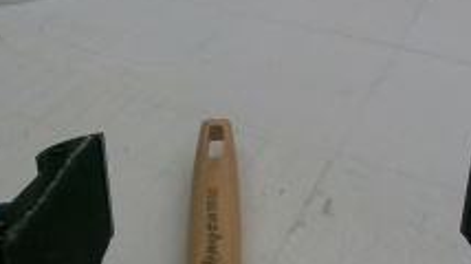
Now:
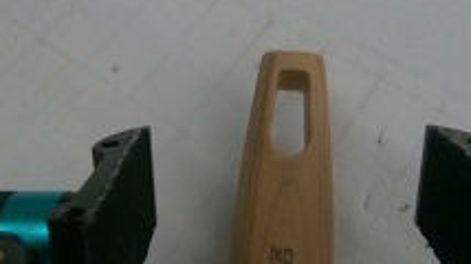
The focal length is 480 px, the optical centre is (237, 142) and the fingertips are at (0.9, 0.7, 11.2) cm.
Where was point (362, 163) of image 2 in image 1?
[259, 176]
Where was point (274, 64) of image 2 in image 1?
[206, 124]
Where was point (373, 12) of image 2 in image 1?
[261, 113]
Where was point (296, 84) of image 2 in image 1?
[218, 136]
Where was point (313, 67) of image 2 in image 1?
[225, 123]
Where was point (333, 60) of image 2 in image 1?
[242, 135]
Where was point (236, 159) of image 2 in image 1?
[191, 183]
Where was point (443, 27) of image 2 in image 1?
[298, 116]
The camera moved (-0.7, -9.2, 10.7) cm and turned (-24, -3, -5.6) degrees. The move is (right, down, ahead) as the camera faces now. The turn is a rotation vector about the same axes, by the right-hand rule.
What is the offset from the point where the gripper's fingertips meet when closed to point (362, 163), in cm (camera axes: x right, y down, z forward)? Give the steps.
In image 1: (259, 176)
Lens distortion: small
With the camera's turn undone = (259, 176) rotated by (24, 3, 5.6) degrees = (293, -29)
Shift in y = -29 − 163 = -192 px
Pixels from centre = -29 − 142 = -171 px
Depth = (focal length × move down − pixels from centre × move ahead) / shift = (480 × (-9.2) − (-171) × 10.7) / (-192) = (-4416 − (-1829.7)) / (-192) = -2586.3 / (-192) = 13.5 cm
Right of the camera = (x − centre x) × depth / focal length = (362 − 237) × 13.5 / 480 = 3.5 cm
Down from the camera = (y − centre y) × depth / focal length = (163 − 142) × 13.5 / 480 = 0.6 cm
From the fingertips = (right, down, depth) − fingertips = (3.5, 0.6, 13.5) − (0.9, 0.7, 11.2) = (2.6, -0.1, 2.3) cm
Between the fingers? no
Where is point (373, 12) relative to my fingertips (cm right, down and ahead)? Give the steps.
In image 1: (261, 113)
Lens distortion: small
With the camera's turn undone = (261, 113) rotated by (24, 3, 5.6) degrees = (305, -103)
Shift in y = -103 − 12 = -115 px
Pixels from centre = -103 − 142 = -245 px
Depth = (focal length × move down − pixels from centre × move ahead) / shift = (480 × (-9.2) − (-245) × 10.7) / (-115) = (-4416 − (-2621.5)) / (-115) = -1794.5 / (-115) = 15.6 cm
Right of the camera = (x − centre x) × depth / focal length = (373 − 237) × 15.6 / 480 = 4.4 cm
Down from the camera = (y − centre y) × depth / focal length = (12 − 142) × 15.6 / 480 = -4.2 cm
From the fingertips = (right, down, depth) − fingertips = (4.4, -4.2, 15.6) − (0.9, 0.7, 11.2) = (3.5, -4.9, 4.4) cm
Between the fingers? no
